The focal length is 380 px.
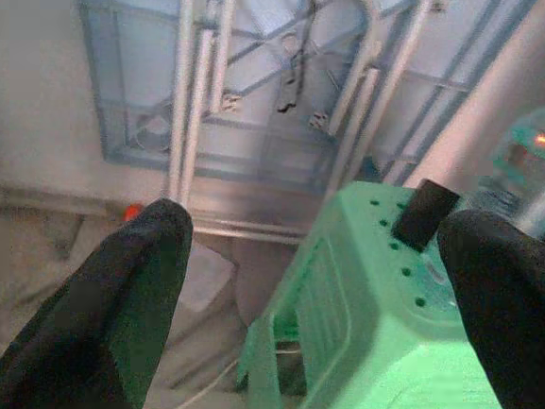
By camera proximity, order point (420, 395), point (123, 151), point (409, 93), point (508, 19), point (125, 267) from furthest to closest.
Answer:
point (123, 151) > point (409, 93) > point (508, 19) > point (420, 395) > point (125, 267)

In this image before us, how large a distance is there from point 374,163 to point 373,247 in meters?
0.544

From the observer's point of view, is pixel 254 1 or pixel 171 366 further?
pixel 171 366

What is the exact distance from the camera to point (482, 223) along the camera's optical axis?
3.41 inches

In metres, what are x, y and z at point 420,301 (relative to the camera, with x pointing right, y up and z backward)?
(0.155, -0.102, -0.395)

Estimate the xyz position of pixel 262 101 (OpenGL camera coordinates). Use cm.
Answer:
(-2.3, 23.3, -86.4)

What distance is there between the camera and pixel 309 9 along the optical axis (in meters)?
0.715

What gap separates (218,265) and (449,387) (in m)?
0.800

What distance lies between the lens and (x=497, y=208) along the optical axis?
329 mm

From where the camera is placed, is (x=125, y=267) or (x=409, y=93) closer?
(x=125, y=267)

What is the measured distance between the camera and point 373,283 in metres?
0.405

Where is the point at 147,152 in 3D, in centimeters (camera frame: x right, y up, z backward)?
(-31.0, 13.0, -95.8)

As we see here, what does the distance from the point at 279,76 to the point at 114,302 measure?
0.815m

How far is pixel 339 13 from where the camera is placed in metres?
0.725

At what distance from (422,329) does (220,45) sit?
0.601 metres

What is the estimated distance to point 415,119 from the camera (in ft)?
2.949

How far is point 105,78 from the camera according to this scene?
0.830 m

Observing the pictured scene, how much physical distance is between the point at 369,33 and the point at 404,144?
1.073 ft

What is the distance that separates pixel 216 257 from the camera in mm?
1153

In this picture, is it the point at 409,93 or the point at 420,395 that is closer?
the point at 420,395

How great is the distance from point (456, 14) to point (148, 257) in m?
0.838

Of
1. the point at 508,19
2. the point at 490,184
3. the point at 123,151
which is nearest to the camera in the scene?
the point at 490,184

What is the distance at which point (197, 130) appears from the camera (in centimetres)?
82.3
